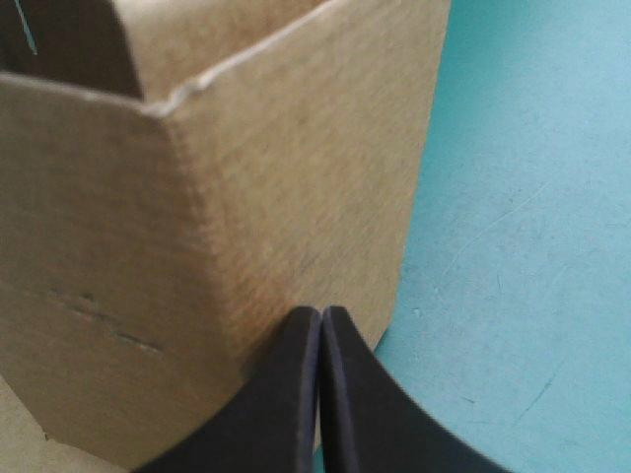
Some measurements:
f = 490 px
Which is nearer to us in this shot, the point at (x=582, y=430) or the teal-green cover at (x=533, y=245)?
point at (x=582, y=430)
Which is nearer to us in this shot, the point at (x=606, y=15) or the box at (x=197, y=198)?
box at (x=197, y=198)
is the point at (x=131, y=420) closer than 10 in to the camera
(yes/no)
Yes
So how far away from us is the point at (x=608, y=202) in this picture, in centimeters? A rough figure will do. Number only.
28
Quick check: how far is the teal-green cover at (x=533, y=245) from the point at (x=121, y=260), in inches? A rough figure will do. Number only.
9
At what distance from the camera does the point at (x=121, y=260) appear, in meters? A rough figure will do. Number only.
0.09
